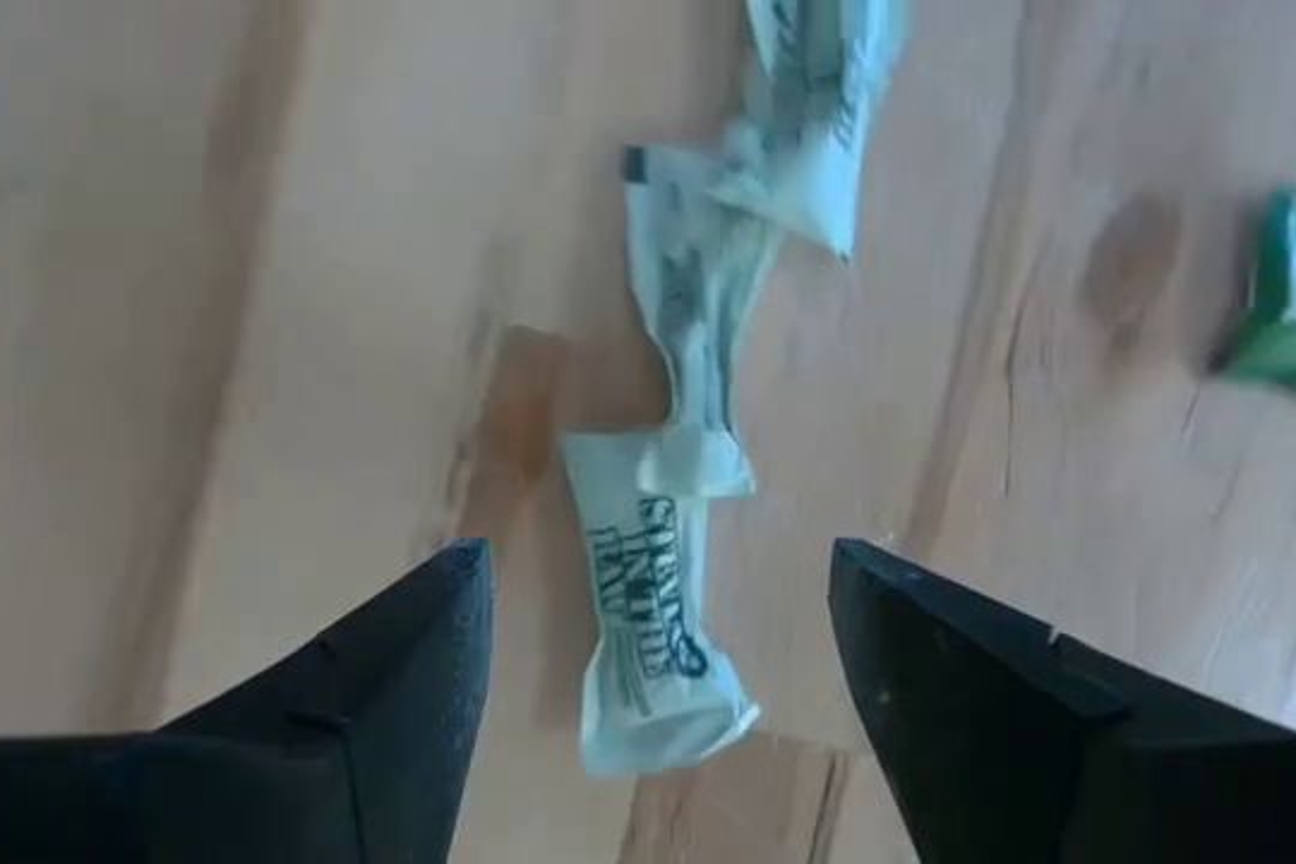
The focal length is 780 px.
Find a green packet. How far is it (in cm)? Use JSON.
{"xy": [1292, 349], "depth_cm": 14.1}
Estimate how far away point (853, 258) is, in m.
0.140
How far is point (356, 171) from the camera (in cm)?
13.4
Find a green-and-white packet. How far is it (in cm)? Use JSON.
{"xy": [668, 709], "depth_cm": 13.7}
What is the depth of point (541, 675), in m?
0.142
